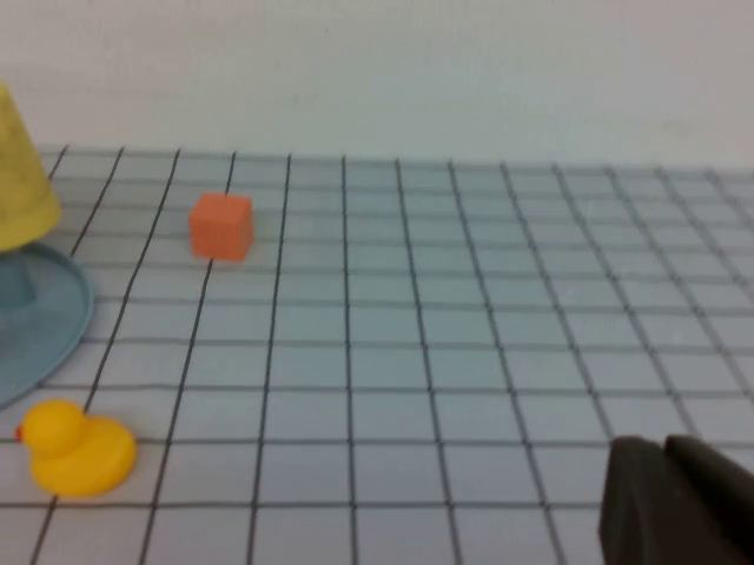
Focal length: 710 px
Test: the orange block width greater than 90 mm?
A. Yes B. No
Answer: B
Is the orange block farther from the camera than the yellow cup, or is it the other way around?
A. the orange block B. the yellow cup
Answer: A
